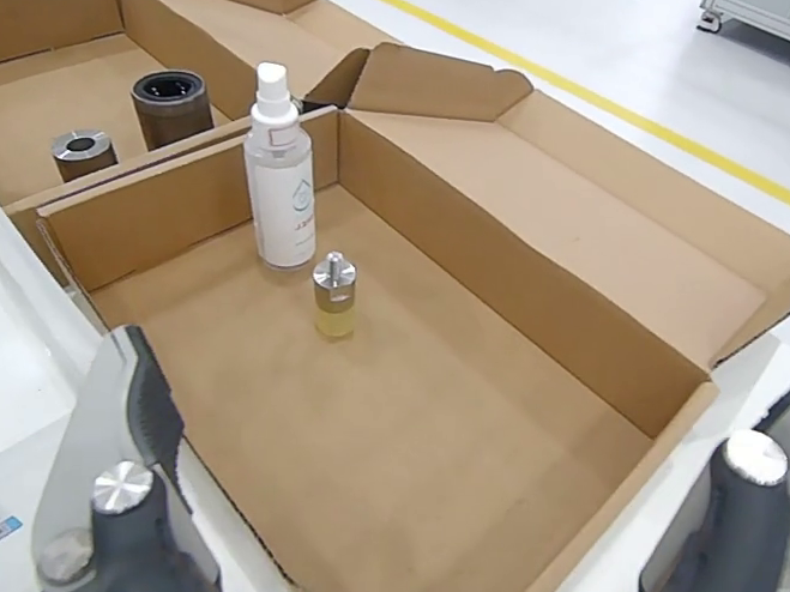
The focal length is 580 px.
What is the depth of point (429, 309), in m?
0.40
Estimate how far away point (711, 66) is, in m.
2.43
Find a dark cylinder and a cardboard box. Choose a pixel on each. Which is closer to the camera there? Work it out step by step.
Dark cylinder: at (173, 108), depth ≈ 40.6 cm
Cardboard box: at (550, 293), depth ≈ 36.5 cm
Comparison: 36.5 < 40.6
Closer to the camera: cardboard box
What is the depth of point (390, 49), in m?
0.44
